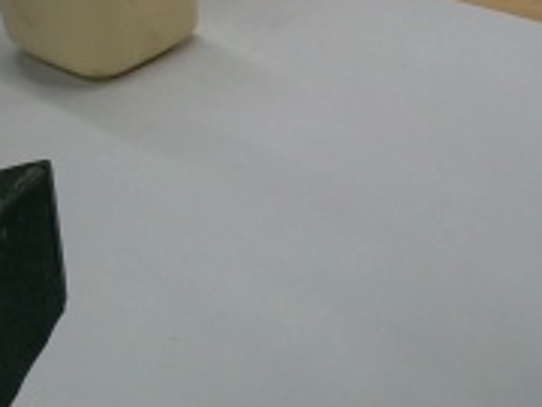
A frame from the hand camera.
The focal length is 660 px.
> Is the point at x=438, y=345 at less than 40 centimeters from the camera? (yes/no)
Yes
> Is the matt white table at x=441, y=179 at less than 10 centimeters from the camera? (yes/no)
No
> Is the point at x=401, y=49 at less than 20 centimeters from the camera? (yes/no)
No
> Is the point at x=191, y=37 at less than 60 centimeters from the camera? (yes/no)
Yes
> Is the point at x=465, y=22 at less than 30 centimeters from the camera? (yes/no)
No
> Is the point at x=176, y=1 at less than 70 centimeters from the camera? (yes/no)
Yes
